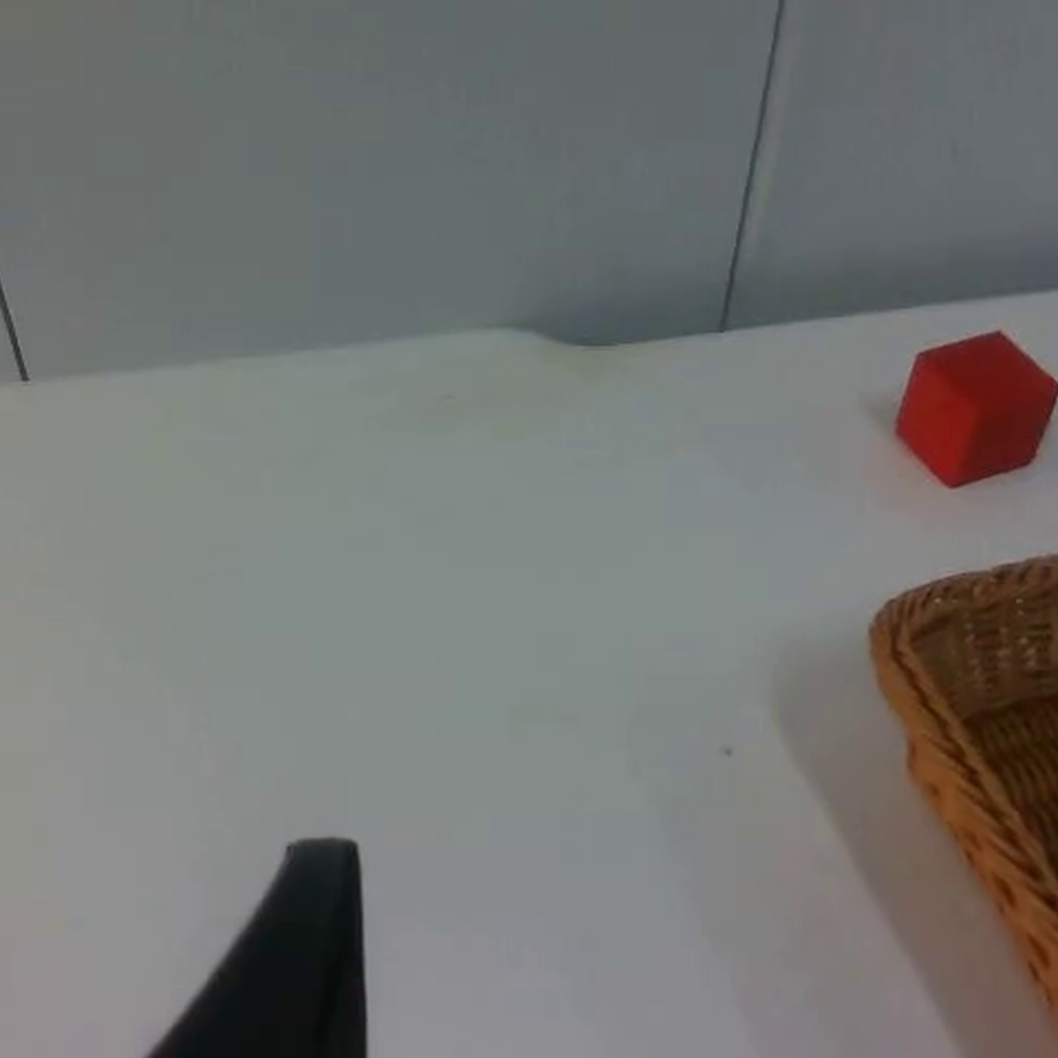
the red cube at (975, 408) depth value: 24.7 in
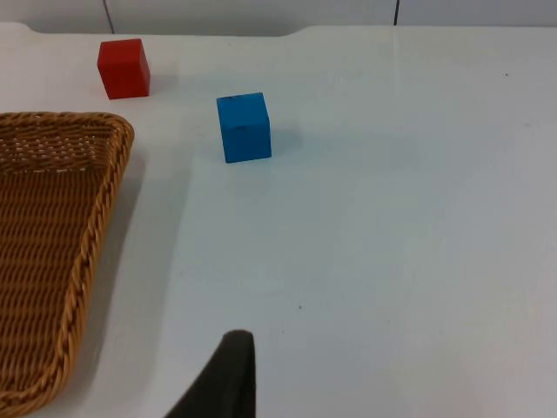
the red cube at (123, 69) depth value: 24.2 in
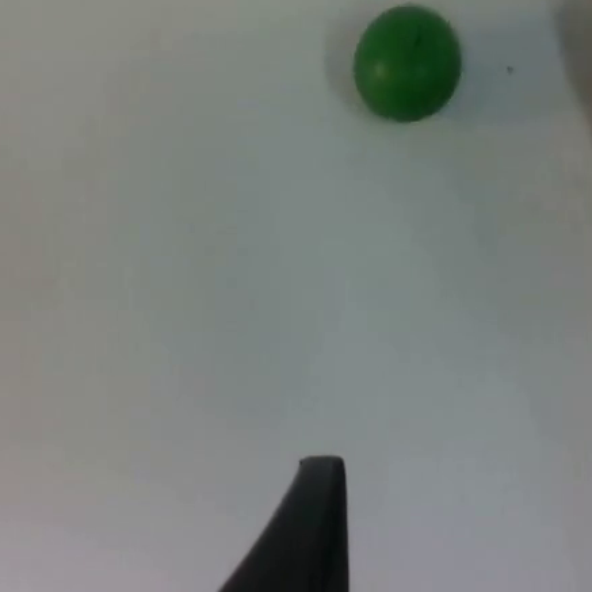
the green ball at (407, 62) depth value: 12.7 in
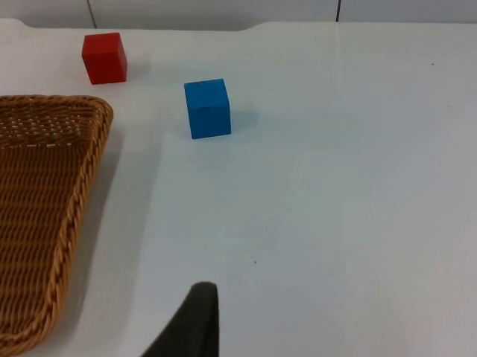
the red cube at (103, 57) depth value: 24.1 in
